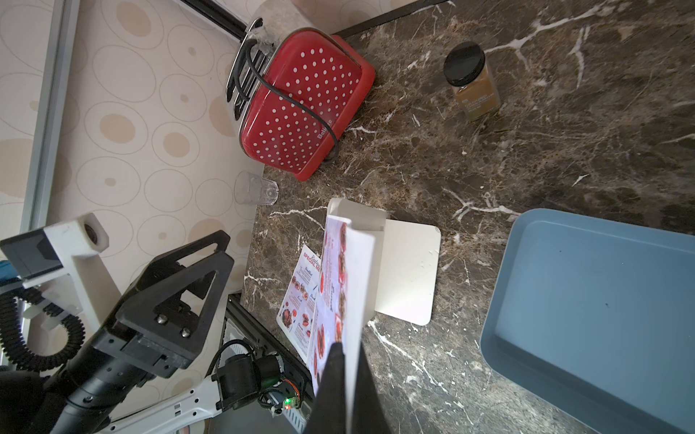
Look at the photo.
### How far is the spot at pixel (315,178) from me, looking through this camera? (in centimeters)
Roughly 58.1 centimeters.

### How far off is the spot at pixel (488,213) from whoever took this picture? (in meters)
Roughly 0.341 meters.

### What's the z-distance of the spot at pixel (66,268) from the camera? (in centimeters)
Roughly 18.5 centimeters.

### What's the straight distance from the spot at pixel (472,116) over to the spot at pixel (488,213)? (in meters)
Roughly 0.132 meters.

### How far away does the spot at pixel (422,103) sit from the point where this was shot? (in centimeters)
Roughly 42.2 centimeters.

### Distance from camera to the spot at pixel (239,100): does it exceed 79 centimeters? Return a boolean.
False

